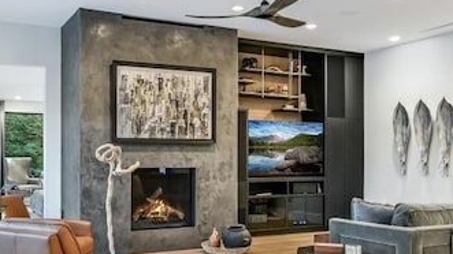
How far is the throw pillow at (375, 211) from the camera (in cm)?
383.0
